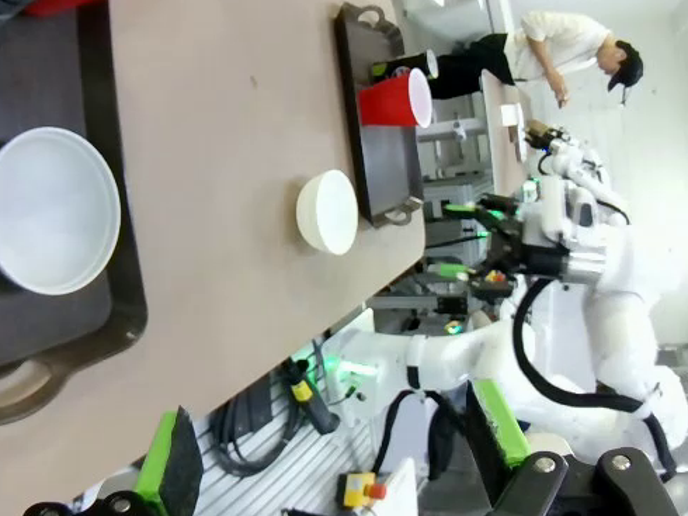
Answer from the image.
To pick up the red plastic cup at x=398, y=100, how wide is it across? Give it in metres. No need to be exact.
Approx. 0.08m.
What's the distance between the white bowl at x=48, y=213 and the red plastic cup at x=398, y=100? Give it in metres. No need to be exact.
Approx. 0.59m.
